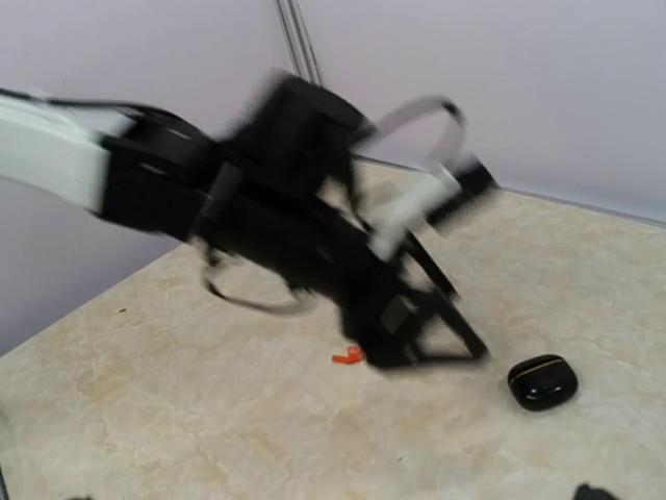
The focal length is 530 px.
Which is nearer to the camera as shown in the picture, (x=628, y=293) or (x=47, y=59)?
(x=628, y=293)

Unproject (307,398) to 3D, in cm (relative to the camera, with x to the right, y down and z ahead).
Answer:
(-1.9, 13.8, 48.6)

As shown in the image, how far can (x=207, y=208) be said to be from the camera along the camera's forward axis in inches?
12.79

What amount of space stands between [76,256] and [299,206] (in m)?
0.58

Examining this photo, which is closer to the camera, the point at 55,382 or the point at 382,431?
the point at 382,431

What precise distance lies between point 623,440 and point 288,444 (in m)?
0.27

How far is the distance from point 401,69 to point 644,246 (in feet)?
1.48

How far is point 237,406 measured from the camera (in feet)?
1.64

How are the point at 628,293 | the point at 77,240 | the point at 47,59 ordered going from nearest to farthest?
the point at 628,293, the point at 47,59, the point at 77,240

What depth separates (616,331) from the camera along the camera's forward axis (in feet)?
1.47

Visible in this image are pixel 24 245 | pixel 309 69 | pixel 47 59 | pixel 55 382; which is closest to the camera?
pixel 55 382

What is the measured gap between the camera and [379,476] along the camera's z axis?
0.39 m

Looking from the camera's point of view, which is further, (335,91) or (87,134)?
(335,91)

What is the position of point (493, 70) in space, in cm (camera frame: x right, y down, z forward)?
(22.1, -24.0, 67.0)

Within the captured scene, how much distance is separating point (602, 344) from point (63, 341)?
66.3 centimetres

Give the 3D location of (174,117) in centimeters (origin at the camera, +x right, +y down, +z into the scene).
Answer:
(-11.1, -9.6, 36.9)

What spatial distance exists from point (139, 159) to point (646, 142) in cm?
54.5

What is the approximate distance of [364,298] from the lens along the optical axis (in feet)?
1.16

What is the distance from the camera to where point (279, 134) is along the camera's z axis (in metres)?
0.31

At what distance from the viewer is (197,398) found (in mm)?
524

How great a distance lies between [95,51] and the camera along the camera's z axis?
725mm

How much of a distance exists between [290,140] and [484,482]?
27.8cm

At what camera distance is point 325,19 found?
34.20 inches
